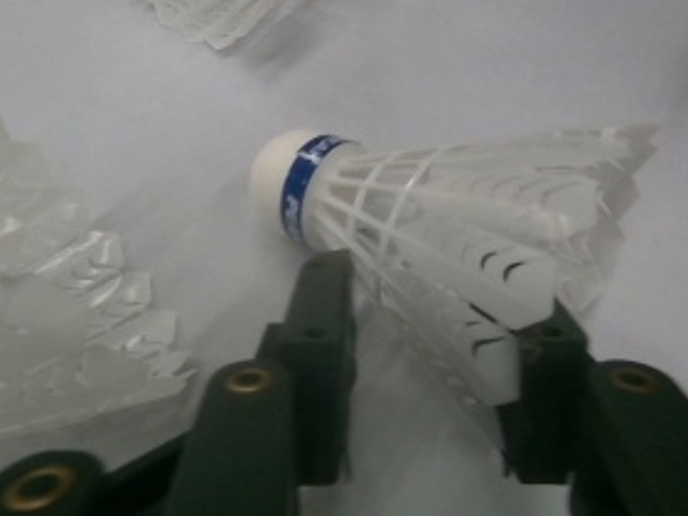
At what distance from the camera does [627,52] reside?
0.191m

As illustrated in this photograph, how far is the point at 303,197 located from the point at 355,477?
0.055 metres

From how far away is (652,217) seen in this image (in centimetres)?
14.7

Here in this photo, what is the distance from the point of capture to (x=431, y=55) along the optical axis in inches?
7.19

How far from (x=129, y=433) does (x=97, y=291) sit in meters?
0.035

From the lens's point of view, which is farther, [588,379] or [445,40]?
[445,40]

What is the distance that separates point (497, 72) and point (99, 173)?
12.9cm

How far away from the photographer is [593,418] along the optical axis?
6.6cm

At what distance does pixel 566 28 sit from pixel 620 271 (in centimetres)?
10.9

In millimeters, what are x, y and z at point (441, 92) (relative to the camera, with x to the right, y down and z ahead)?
(31, -54, 172)

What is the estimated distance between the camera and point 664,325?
12.8 cm

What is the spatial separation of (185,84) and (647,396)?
149 mm

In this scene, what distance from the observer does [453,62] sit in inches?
7.13

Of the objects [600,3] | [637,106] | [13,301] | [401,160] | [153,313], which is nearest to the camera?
[13,301]

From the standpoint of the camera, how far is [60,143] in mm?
147

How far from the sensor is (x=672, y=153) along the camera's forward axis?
162 mm

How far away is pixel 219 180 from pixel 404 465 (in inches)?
3.39

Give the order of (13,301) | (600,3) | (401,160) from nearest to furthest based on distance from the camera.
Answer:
1. (13,301)
2. (401,160)
3. (600,3)

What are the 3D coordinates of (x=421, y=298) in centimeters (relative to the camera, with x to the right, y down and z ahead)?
(1.3, 0.7, 8.9)

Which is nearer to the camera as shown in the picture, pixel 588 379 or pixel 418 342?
pixel 588 379

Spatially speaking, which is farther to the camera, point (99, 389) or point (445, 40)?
point (445, 40)

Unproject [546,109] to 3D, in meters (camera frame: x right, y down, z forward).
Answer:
(0.066, -0.048, 0.171)

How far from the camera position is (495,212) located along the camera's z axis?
85 mm
